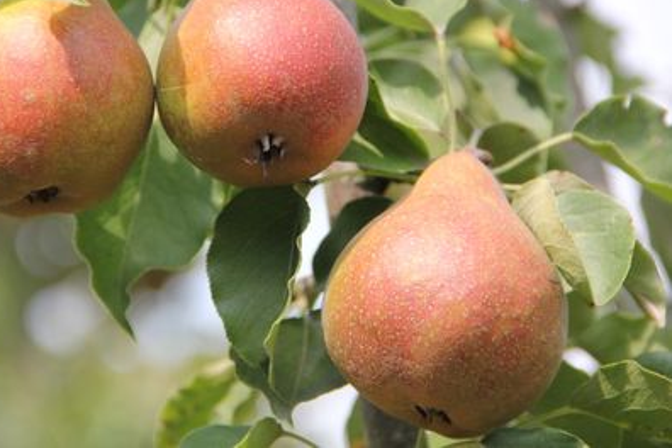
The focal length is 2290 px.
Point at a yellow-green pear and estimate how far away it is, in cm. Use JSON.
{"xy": [39, 100], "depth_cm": 62.8}
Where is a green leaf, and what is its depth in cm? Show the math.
Location: (146, 223)
Edges: (97, 294), (187, 162)
Size in the image = √((187 − 97)² + (294 − 162)²) = 160 px
Actual size ≈ 5.2 cm
Distance = focal length × actual size ÷ size in the image = 2290 × 5.2 ÷ 160 = 74.4 cm
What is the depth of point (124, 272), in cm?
74.2
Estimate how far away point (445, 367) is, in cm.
61.6
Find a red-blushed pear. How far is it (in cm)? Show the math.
Location: (448, 304)
Edges: (442, 158), (455, 436)
Size in the image = √((455 − 442)² + (436 − 158)²) = 278 px
Actual size ≈ 7.6 cm
Distance = focal length × actual size ÷ size in the image = 2290 × 7.6 ÷ 278 = 62.6 cm
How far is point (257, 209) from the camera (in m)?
0.692
